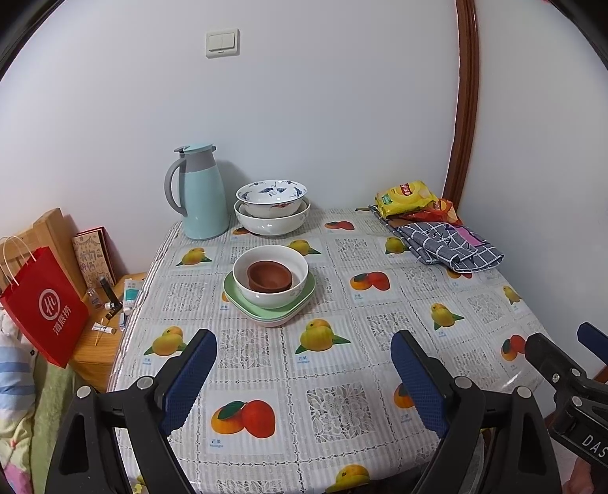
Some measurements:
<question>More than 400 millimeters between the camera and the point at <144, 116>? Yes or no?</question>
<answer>Yes</answer>
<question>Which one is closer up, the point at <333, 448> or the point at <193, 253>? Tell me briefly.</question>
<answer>Going with the point at <333, 448>.</answer>
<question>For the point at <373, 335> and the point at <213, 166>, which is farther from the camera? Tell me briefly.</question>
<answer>My answer is the point at <213, 166>.</answer>
